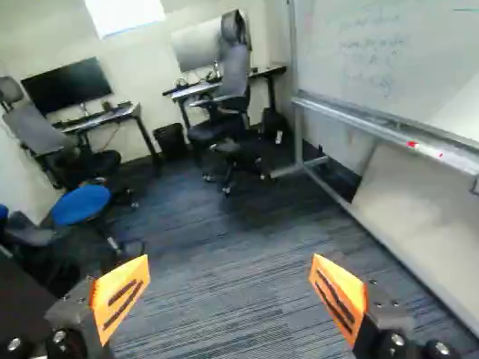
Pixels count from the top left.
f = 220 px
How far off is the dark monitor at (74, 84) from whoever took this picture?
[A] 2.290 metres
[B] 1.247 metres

A

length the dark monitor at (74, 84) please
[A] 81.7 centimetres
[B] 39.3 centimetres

A

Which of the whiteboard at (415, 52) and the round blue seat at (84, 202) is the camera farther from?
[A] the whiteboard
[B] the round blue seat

B

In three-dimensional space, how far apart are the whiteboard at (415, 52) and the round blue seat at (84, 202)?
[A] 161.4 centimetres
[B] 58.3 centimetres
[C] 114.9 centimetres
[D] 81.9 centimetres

A

